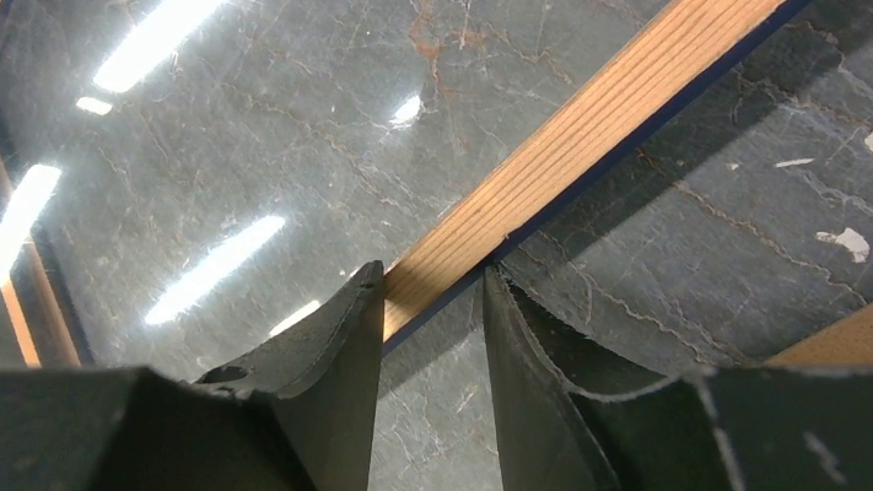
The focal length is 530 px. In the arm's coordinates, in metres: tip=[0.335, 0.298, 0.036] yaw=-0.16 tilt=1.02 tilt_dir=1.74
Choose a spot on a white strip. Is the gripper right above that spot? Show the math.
White strip: at (30, 197)
Going straight down, the gripper lands at: (434, 271)
Gap right in the image ≈ -0.305 m
Gap up in the image ≈ 0.036 m
Image right, in the arm's axes = (cos(yaw), sin(yaw)) = (cos(-0.16), sin(-0.16)) = (0.987, -0.159)
Image up, in the arm's axes = (-sin(yaw), cos(yaw)) = (0.159, 0.987)
Move = gap right × image right + gap up × image up = -0.305 × (0.987, -0.159) + 0.036 × (0.159, 0.987) = (-0.295, 0.084) m
New position = tip + move = (0.335, 0.298) + (-0.295, 0.084) = (0.040, 0.382) m
Distance to move = √((-0.295)² + 0.084²) = 0.307 m
Lined up (within 0.02 m)? 0.307 ≥ 0.02, so no
